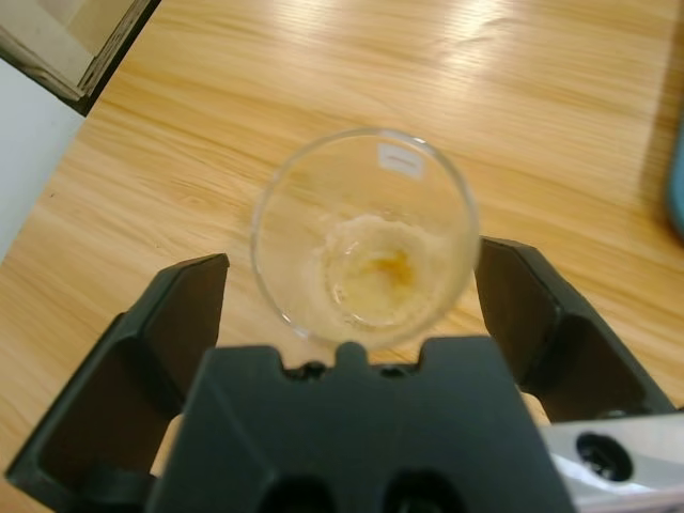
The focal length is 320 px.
[request] As seen in the photo, which lies farther from the camera: the surface at (245, 71) or the surface at (606, 311)?
[reply] The surface at (245, 71) is farther.
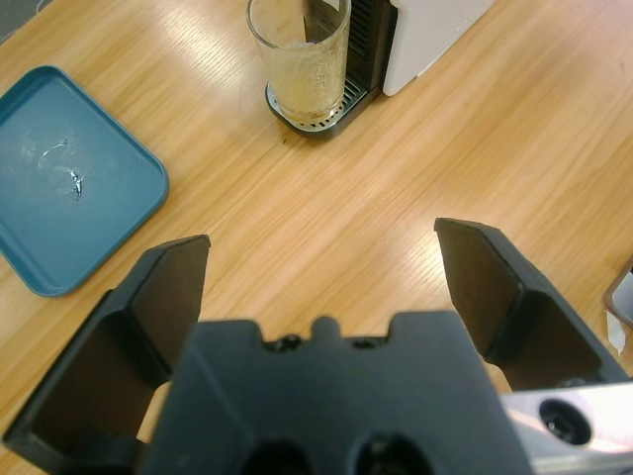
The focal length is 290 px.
[request] As seen in the photo, which lies farther from the camera: the blue tray seen at (60, 183) or the coffee seen at (307, 97)?
[reply] The blue tray is farther.
